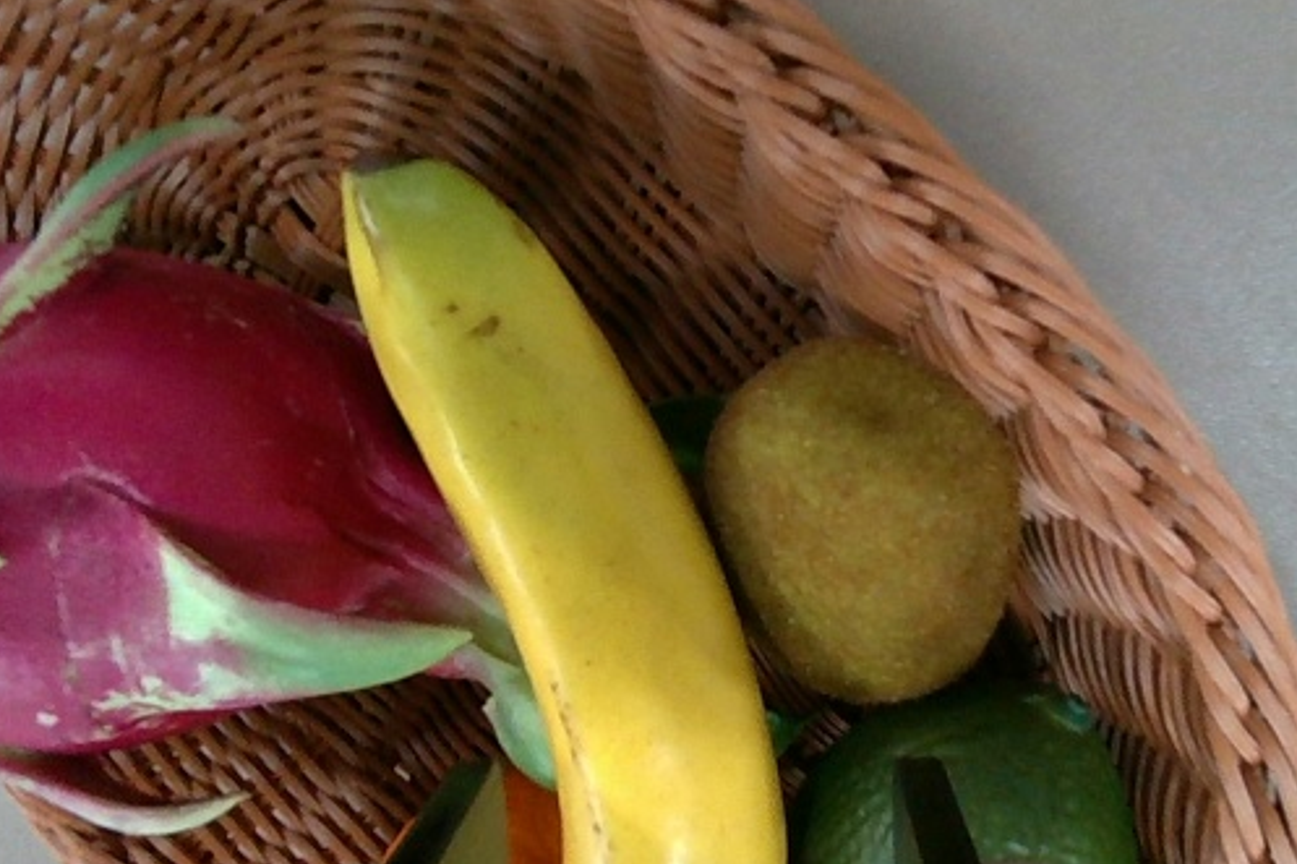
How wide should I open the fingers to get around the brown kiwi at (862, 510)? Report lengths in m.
My estimate is 0.051 m.
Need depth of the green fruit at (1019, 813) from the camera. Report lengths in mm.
Roughly 161 mm from the viewpoint.
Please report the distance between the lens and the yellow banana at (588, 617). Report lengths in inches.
Its depth is about 6.1 in.
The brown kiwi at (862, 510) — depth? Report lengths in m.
The brown kiwi at (862, 510) sits about 0.156 m away.
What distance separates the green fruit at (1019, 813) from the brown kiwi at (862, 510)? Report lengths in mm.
About 56 mm.
